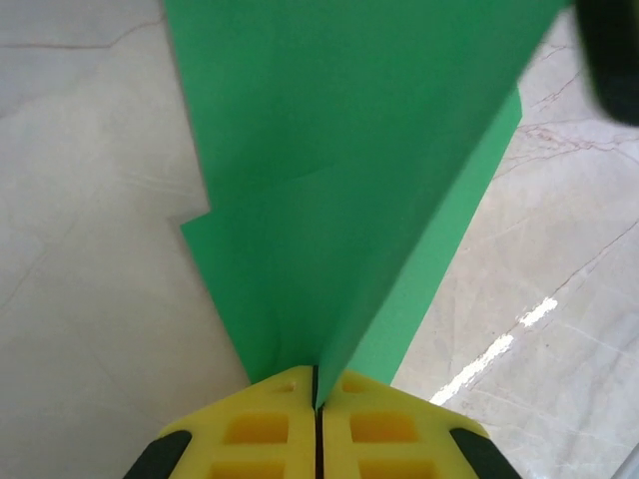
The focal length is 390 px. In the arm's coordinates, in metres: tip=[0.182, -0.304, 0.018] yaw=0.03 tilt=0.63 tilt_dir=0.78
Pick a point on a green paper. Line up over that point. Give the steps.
Green paper: at (342, 115)
Spot straight below the gripper: (311, 384)
Error right in the image ≈ 0.006 m
Error up in the image ≈ 0.064 m
Image right, in the arm's axes = (cos(yaw), sin(yaw)) = (cos(0.03), sin(0.03)) = (1.000, 0.030)
Image up, in the arm's axes = (-sin(yaw), cos(yaw)) = (-0.030, 1.000)
Move = error right · image right + error up · image up = 0.006 · (1.000, 0.030) + 0.064 · (-0.030, 1.000) = (0.004, 0.064) m
New position = tip + move = (0.182, -0.304) + (0.004, 0.064) = (0.186, -0.240) m
Length of the move = √(0.004² + 0.064²) = 0.064 m
Already lined up (within 0.02 m)? 0.064 ≥ 0.02, so no
